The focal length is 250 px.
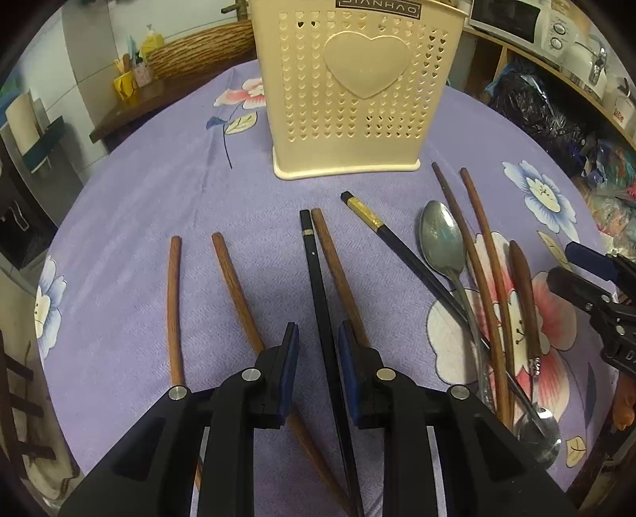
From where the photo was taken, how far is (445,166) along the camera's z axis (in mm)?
208

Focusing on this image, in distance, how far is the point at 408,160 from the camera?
0.194 metres

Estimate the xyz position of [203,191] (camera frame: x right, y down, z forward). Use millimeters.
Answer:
(-98, -64, 185)

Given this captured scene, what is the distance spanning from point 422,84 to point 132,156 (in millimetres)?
335

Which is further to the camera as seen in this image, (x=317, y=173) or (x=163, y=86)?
(x=163, y=86)

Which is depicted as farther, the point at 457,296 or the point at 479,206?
the point at 479,206

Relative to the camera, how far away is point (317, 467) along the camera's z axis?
0.300 ft

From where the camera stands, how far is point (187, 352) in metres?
0.121

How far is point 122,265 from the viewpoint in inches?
5.89

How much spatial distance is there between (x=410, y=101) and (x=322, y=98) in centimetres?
6.5

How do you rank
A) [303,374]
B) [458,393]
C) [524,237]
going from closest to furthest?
[458,393]
[303,374]
[524,237]

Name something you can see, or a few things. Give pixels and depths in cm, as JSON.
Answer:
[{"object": "metal spoon", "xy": [441, 243], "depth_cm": 14.5}, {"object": "black chopstick", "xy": [318, 286], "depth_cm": 13.9}, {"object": "cream perforated utensil holder", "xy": [358, 92], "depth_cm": 13.0}]

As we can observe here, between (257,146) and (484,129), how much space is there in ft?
1.107

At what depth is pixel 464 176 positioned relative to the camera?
19.7cm

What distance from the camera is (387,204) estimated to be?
0.177 m

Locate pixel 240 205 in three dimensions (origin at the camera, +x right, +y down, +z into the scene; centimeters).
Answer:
(-6.0, -4.6, 17.6)

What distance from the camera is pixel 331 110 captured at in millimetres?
143

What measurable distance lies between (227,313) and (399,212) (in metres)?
0.138
